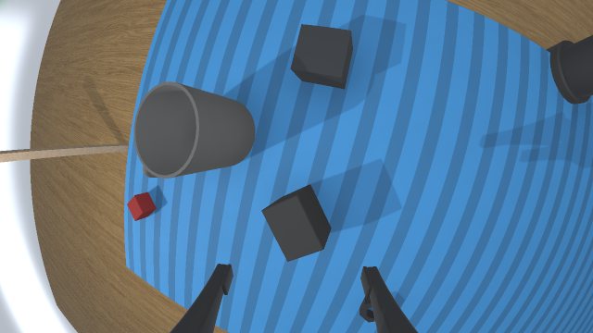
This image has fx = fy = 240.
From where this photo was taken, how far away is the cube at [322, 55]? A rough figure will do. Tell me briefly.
The depth of the cube at [322, 55] is 211 millimeters.
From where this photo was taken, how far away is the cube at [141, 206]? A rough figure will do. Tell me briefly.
The depth of the cube at [141, 206] is 317 millimeters.
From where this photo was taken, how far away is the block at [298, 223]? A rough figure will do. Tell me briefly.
The depth of the block at [298, 223] is 219 millimeters.
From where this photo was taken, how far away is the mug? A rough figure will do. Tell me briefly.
The depth of the mug is 265 millimeters.
